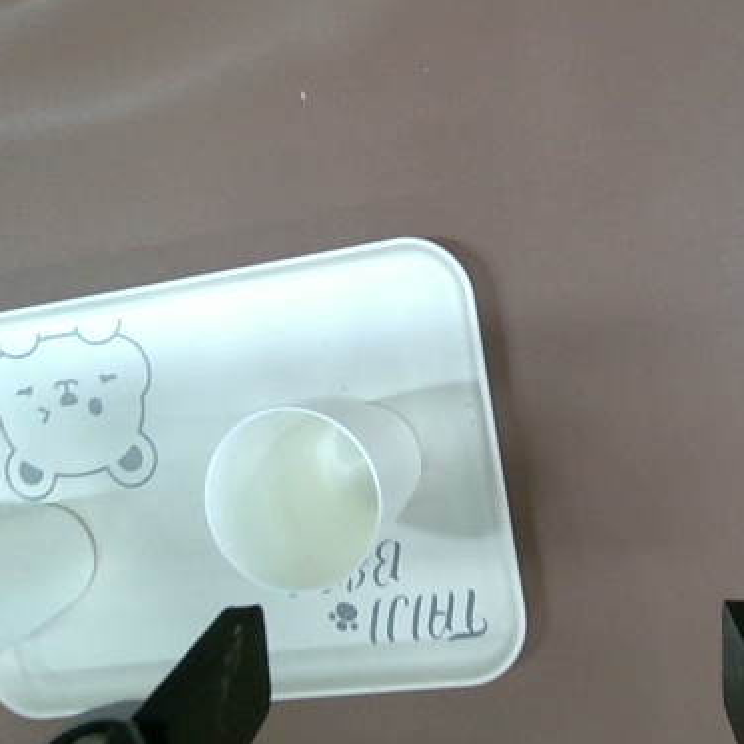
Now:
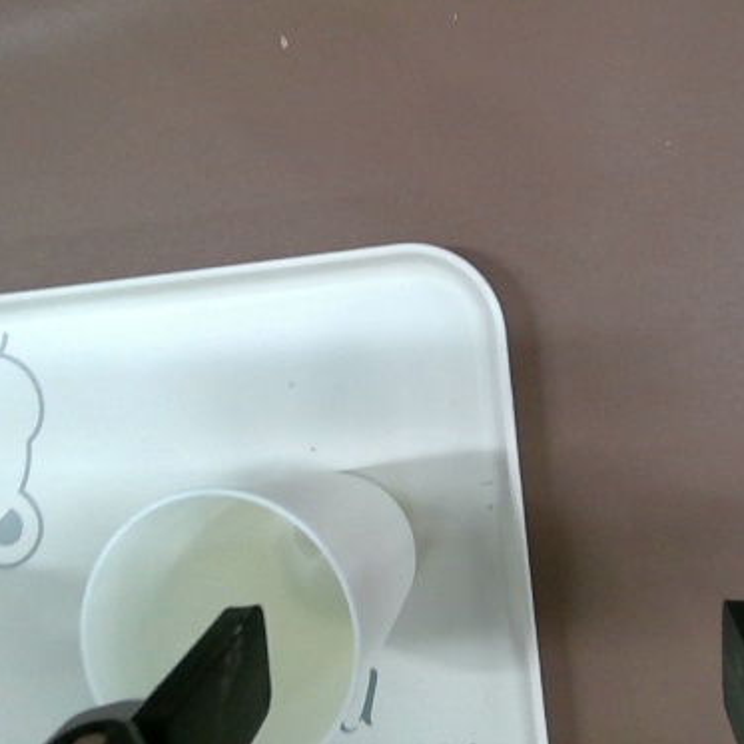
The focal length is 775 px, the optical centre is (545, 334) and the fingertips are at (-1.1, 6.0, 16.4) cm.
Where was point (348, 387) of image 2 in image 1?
[365, 343]
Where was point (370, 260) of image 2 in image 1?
[374, 251]
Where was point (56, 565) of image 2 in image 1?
[169, 482]
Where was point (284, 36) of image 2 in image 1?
[303, 91]
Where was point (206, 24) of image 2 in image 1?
[245, 86]
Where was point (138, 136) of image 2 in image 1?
[202, 170]
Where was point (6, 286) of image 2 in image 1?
[116, 285]
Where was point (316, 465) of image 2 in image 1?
[347, 400]
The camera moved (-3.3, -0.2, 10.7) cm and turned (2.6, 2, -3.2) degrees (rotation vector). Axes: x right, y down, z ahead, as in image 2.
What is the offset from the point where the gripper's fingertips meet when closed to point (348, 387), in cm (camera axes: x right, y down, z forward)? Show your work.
In image 1: (365, 343)
Lens distortion: small
Without the rotation = (365, 343) rotated by (-2.6, -2, 3.2) degrees = (335, 368)
Parallax in y = 368 - 387 = -19 px
Pixels from centre = 368 - 334 = 34 px
Depth = (focal length × move down - pixels from centre × move ahead) / parallax = (775 × (-0.2) - 34 × 10.7) / (-19) = (-155 - 363.8) / (-19) = -518.8 / (-19) = 27.3 cm
Right of the camera = (x - centre x) × depth / focal length = (348 - 545) × 27.3 / 775 = -6.9 cm
Down from the camera = (y - centre y) × depth / focal length = (387 - 334) × 27.3 / 775 = 1.9 cm
From the fingertips = (right, down, depth) - fingertips = (-6.9, 1.9, 27.3) - (-1.1, 6.0, 16.4) = (-5.8, -4.1, 10.9) cm
Is that point where the fingertips would close? no
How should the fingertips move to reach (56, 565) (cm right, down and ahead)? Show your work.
In image 1: (169, 482)
Lens distortion: small
Without the rotation = (169, 482) rotated by (-2.6, -2, 3.2) degrees = (122, 499)
Parallax in x = 122 - 56 = 66 px
Pixels from centre = 122 - 545 = -423 px
Depth = (focal length × move right - pixels from centre × move ahead) / parallax = (775 × (-3.3) - (-423) × 10.7) / 66 = (-2557.5 - (-4526.1)) / 66 = 1968.6 / 66 = 29.8 cm
Right of the camera ≈ -19.0 cm
Down from the camera ≈ 9.0 cm
From the fingertips = (right, down, depth) - fingertips = (-19.0, 9.0, 29.8) - (-1.1, 6.0, 16.4) = (-17.9, 3.0, 13.4) cm
Is that point where the fingertips would close? no
